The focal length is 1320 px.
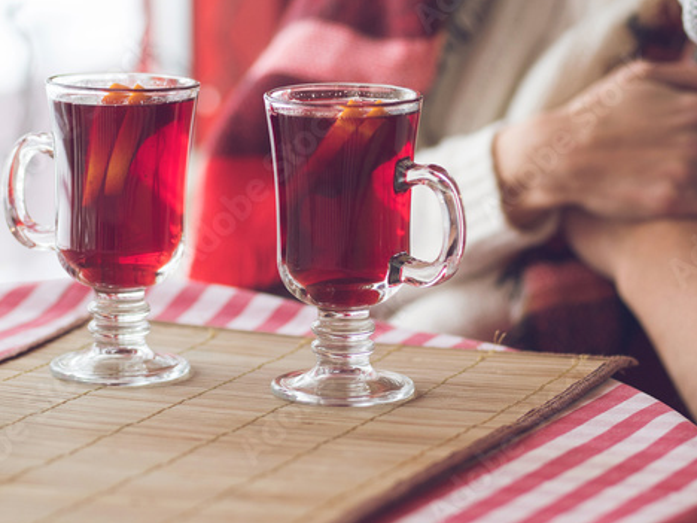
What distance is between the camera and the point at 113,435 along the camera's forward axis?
0.73 metres

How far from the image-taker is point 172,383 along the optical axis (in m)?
0.82

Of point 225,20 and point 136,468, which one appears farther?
point 225,20

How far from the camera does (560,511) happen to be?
630 mm

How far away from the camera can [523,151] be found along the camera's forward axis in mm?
1306

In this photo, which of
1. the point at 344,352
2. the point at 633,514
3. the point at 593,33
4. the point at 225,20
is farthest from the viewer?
the point at 225,20

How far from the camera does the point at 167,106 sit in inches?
32.2

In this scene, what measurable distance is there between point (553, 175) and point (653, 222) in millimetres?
110

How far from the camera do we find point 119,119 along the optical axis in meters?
0.81

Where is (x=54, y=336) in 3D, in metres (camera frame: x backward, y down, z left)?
(-0.92, 0.05, 0.20)

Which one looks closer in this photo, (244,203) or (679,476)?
(679,476)

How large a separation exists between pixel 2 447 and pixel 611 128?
0.73 meters

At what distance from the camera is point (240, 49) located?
2.63 m

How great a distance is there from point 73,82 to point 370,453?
0.33m

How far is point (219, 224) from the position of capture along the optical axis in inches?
60.5

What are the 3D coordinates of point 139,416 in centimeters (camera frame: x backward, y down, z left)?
(-76, 9, 12)

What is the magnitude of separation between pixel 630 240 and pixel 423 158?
28 centimetres

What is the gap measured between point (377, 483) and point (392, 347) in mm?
263

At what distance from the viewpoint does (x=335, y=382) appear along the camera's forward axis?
2.60 ft

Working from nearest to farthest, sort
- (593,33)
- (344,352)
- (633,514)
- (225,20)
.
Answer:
(633,514)
(344,352)
(593,33)
(225,20)

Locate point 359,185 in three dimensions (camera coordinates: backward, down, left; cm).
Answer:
(-77, -4, -1)

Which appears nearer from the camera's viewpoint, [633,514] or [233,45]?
[633,514]

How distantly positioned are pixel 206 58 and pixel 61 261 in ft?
6.01
